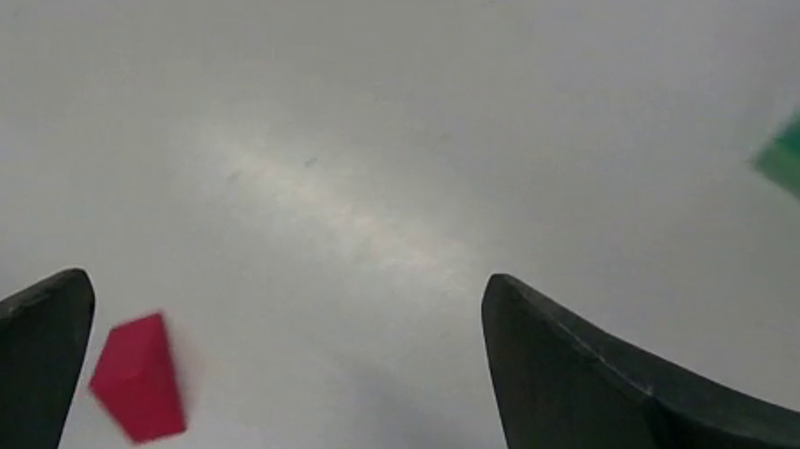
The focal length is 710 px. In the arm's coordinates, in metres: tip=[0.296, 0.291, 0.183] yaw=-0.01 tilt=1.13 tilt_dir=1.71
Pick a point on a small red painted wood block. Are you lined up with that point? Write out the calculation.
Small red painted wood block: pixel (135, 378)
Going straight down, the gripper lands at: (419, 329)
Offset right in the picture ~ -0.126 m
Offset up in the picture ~ -0.021 m
Picture right, in the arm's axes = (cos(yaw), sin(yaw)) = (cos(-0.01), sin(-0.01)) = (1.000, -0.010)
Picture up, in the arm's axes = (-sin(yaw), cos(yaw)) = (0.010, 1.000)
Move = offset right * picture right + offset up * picture up = -0.126 * (1.000, -0.010) + (-0.021) * (0.010, 1.000) = (-0.126, -0.020) m
New position = tip + move = (0.296, 0.291) + (-0.126, -0.020) = (0.170, 0.271) m
Distance to move = sqrt((-0.126)**2 + (-0.020)**2) = 0.128 m
Lined up (within 0.02 m)? 0.128 >= 0.02, so no
